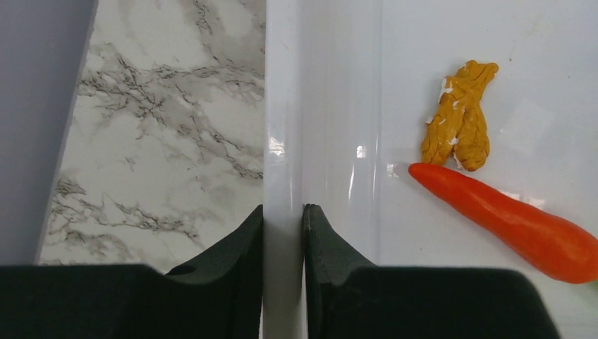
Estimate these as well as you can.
| the surface at (584, 102) camera depth (m) | 0.237 |
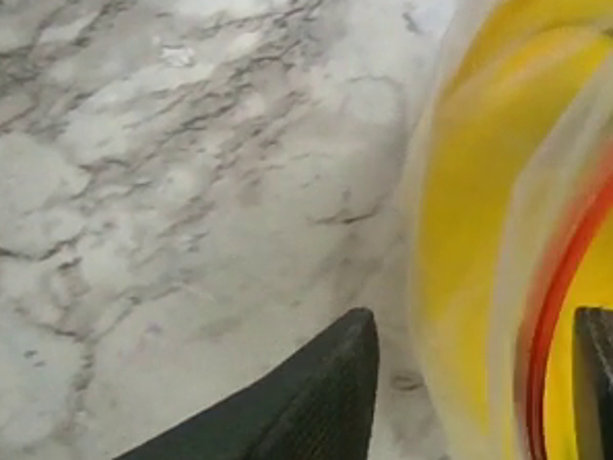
| the surface at (126, 157) camera depth (m) | 0.334 |
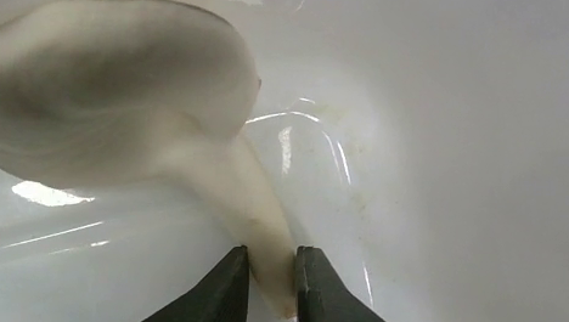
| the surface at (525, 317) camera depth (m) | 0.169 |
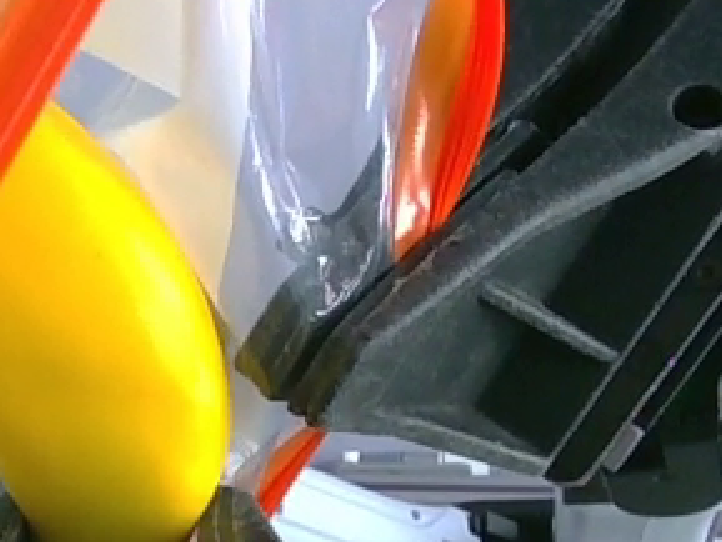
| the surface at (620, 340) camera depth (m) | 0.194 |
